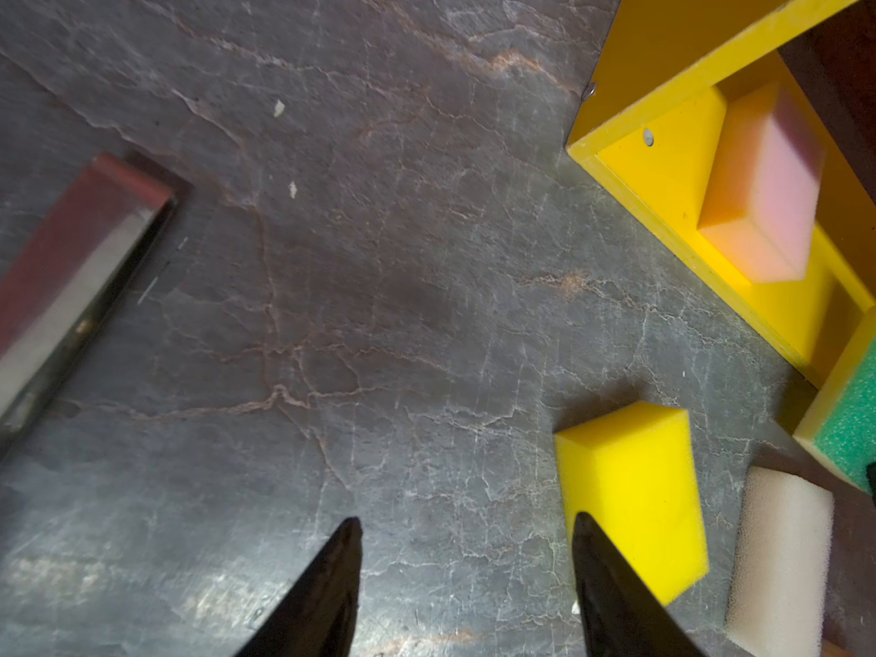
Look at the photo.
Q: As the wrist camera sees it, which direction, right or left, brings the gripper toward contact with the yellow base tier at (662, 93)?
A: right
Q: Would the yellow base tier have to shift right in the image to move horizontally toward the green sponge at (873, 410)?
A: yes
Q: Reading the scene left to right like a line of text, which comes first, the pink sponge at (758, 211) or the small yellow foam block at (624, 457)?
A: the small yellow foam block
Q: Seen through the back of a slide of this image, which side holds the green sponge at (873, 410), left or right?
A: left
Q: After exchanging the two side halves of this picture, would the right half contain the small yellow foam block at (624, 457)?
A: no
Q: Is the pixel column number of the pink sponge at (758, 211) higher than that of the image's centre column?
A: yes
